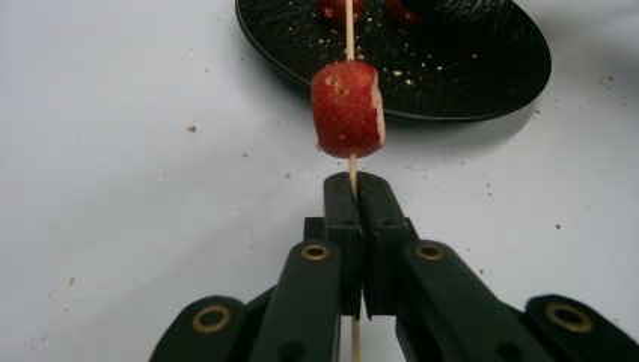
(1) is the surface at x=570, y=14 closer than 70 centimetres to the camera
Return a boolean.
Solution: true
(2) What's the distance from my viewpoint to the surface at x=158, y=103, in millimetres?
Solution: 176 millimetres
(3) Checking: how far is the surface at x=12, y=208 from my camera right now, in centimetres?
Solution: 13.3 centimetres
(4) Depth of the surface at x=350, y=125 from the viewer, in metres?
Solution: 0.085 metres
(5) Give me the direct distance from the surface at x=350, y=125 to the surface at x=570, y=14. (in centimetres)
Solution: 34.2 centimetres
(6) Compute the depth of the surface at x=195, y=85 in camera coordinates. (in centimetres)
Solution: 18.7 centimetres
